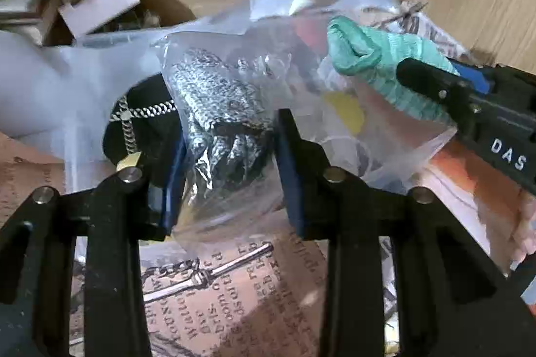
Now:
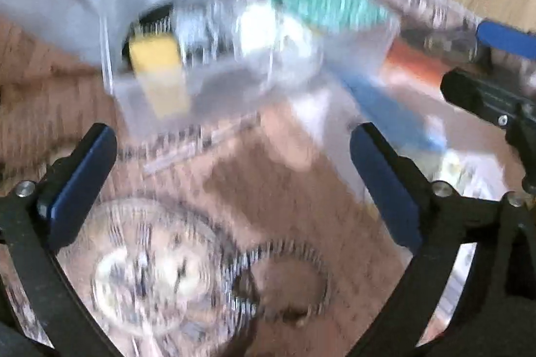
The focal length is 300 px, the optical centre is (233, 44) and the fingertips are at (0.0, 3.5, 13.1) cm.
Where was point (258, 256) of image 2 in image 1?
out of view
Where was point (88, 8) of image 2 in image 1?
[62, 71]
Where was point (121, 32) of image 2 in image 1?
[103, 108]
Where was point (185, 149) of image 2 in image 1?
[180, 285]
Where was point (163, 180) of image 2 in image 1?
[153, 315]
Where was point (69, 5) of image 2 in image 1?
[36, 70]
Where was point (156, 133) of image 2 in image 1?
[144, 264]
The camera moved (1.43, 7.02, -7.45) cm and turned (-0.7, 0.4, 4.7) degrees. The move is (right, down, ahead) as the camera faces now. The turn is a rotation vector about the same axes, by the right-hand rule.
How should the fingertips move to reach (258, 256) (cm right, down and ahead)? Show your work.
Match in image 1: out of view, so can't triangulate
Depth: about 15.0 cm
Right of the camera: about 1.5 cm
Down from the camera: about 13.1 cm
Offset = (right, down, depth) - fingertips = (1.5, 13.1, 15.0) - (0.0, 3.5, 13.1) = (1.5, 9.6, 1.9) cm
Between the fingers? no
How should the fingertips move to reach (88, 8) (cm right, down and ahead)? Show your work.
Match in image 1: (62, 71)
Lens distortion: too large to triangulate
Depth: about 29.4 cm
Right of the camera: about -15.6 cm
Down from the camera: about -3.8 cm
Offset = (right, down, depth) - fingertips = (-15.6, -3.8, 29.4) - (0.0, 3.5, 13.1) = (-15.6, -7.3, 16.3) cm
Between the fingers? no
